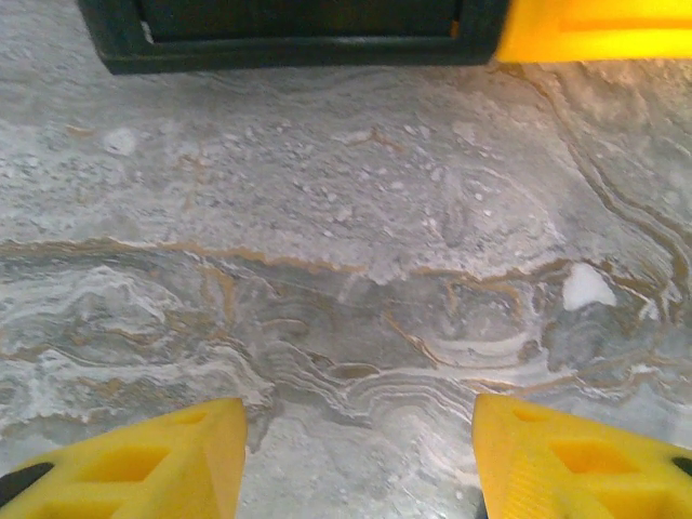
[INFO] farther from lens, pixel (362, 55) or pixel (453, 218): pixel (453, 218)
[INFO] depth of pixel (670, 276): 7 inches
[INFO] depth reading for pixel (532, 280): 6 inches
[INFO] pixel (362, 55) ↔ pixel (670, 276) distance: 6 inches
